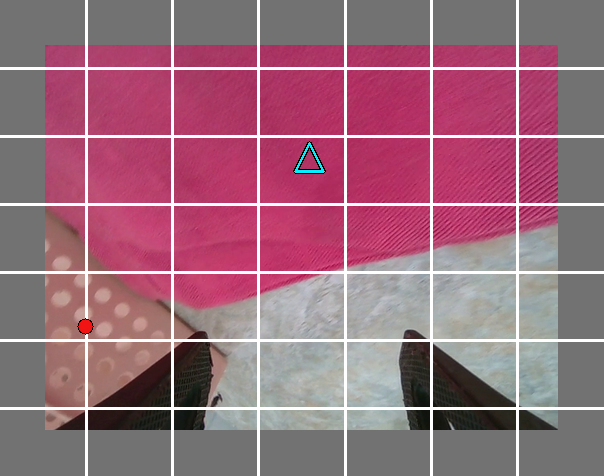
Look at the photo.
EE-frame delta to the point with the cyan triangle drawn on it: Right: 0.1cm, up: 4.9cm, forward: 4.1cm.
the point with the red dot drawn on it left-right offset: Left: 13.0cm.
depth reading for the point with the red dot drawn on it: 18.5cm.
